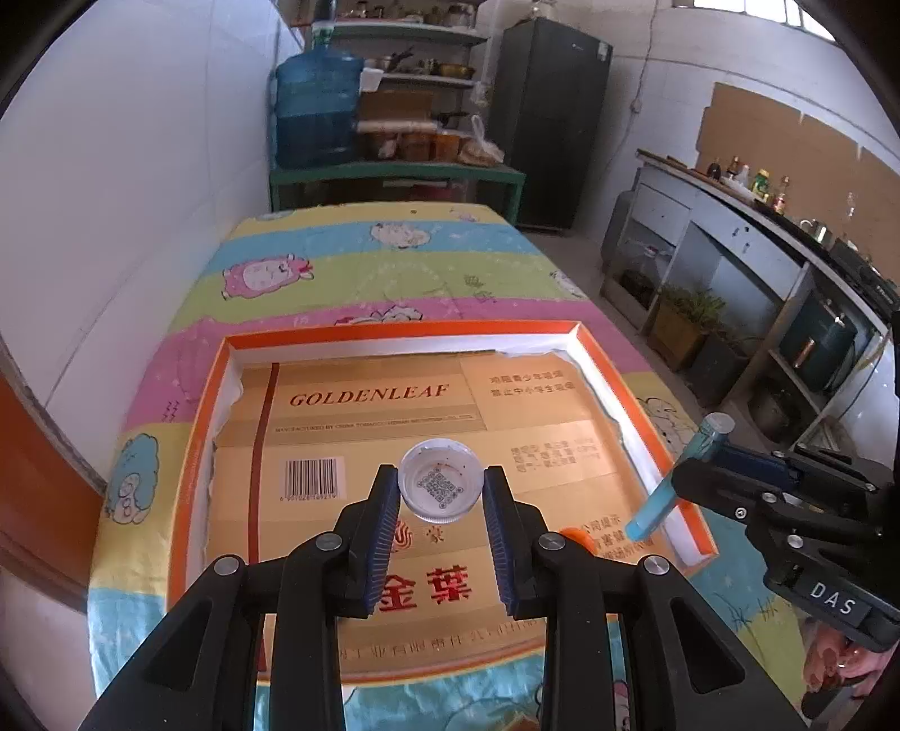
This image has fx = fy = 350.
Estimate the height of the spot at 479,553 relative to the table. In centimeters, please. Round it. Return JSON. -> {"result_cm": 0}
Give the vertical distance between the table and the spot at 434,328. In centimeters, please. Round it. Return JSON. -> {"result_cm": 3}
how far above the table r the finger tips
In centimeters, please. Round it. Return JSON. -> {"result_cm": 7}
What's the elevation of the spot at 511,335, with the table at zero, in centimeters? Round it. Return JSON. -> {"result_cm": 2}
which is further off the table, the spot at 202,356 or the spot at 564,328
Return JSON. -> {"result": "spot at 564,328"}
